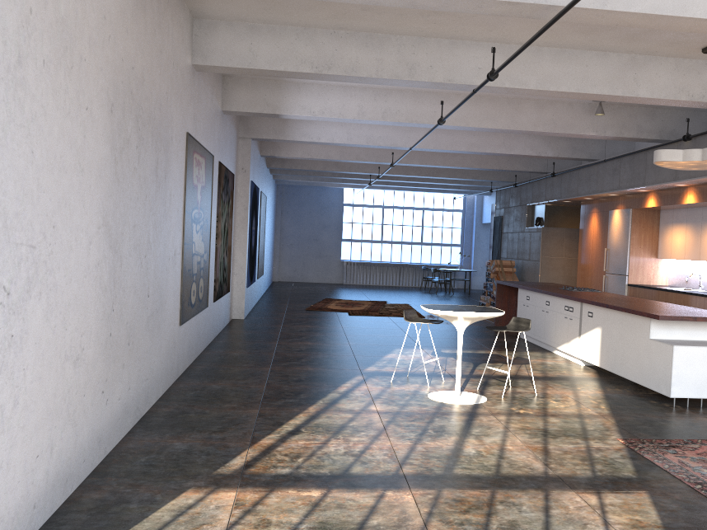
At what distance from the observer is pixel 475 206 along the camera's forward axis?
2734 cm

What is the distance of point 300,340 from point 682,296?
20.0 ft

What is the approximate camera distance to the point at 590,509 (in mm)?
4442

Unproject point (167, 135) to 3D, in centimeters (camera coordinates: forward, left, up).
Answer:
(699, 175, 122)

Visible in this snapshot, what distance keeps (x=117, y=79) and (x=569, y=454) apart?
435 cm

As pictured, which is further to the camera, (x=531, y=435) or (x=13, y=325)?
(x=531, y=435)

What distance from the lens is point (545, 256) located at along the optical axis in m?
16.9

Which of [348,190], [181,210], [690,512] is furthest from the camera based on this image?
[348,190]

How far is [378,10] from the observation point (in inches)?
295

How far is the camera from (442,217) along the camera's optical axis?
27.6 meters

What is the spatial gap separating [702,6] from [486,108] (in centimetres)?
581

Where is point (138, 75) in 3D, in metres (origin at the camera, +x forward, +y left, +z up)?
(5.71, 1.65, 1.46)

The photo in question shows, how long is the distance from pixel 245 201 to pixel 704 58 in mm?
8501

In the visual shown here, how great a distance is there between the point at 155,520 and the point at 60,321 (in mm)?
1220

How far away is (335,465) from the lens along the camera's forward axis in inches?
204

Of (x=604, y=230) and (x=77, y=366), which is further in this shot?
(x=604, y=230)

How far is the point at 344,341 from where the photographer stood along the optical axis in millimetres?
11592

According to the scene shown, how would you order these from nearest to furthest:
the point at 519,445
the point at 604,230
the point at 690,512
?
the point at 690,512, the point at 519,445, the point at 604,230

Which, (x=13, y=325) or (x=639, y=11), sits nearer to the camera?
(x=13, y=325)

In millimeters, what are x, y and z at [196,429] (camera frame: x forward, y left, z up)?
(6042, 1280, -1342)

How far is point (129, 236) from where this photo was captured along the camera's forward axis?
566 centimetres

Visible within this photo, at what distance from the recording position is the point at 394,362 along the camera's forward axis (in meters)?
9.77

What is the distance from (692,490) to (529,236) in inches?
525
